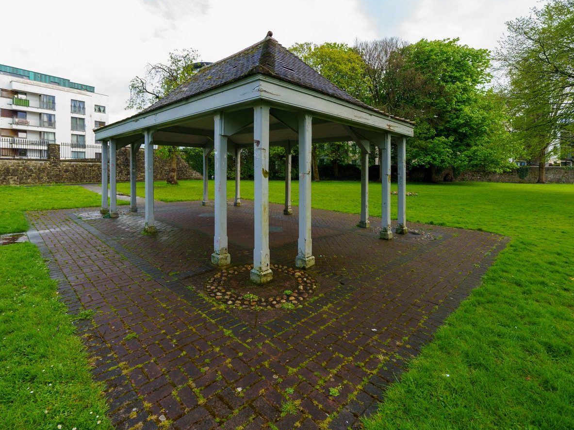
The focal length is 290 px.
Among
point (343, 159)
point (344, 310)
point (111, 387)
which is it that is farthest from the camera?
point (343, 159)

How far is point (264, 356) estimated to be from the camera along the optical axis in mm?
3022

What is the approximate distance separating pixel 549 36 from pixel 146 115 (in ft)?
66.8

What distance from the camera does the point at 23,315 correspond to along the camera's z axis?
11.3ft

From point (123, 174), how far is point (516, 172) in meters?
45.3

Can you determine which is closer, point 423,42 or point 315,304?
point 315,304

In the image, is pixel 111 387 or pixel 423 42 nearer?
pixel 111 387

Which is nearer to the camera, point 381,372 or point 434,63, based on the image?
point 381,372

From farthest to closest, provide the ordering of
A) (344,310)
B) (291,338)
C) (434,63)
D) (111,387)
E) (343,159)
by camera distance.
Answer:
(343,159) > (434,63) > (344,310) > (291,338) > (111,387)

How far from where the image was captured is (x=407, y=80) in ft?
88.3

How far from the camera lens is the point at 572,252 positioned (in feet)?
23.3

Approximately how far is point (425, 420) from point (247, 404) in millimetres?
1362

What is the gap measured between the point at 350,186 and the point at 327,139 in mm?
16166

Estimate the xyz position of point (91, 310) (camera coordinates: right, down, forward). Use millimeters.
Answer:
(-2593, 1253, 3799)

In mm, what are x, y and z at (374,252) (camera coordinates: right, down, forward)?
(2016, 858, 6943)

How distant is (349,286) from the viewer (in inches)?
193

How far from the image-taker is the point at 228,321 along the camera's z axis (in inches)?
145

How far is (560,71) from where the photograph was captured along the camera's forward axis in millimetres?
15992

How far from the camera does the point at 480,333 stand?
11.6 feet

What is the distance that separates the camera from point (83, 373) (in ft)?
8.56

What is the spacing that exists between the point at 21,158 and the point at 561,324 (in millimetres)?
28908

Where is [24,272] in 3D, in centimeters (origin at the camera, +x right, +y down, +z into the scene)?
(-444, 97, 480)

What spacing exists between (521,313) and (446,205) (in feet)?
41.0
